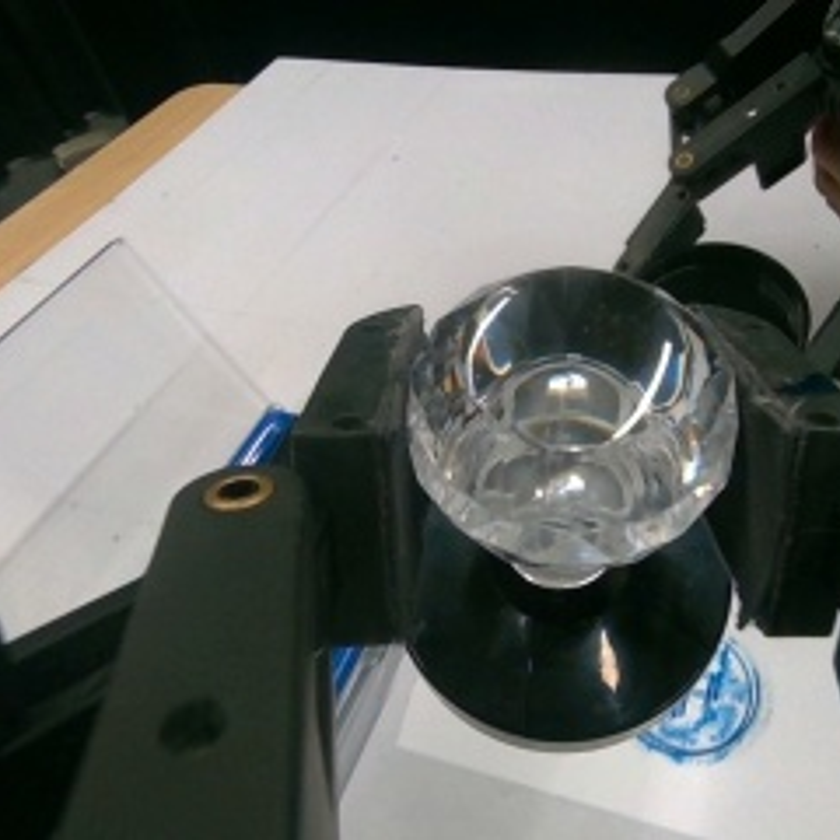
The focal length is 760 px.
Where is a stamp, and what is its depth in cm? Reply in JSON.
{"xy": [701, 726], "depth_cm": 21.6}
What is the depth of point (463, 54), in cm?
93.5
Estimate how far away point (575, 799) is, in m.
0.207
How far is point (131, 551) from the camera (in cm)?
28.1
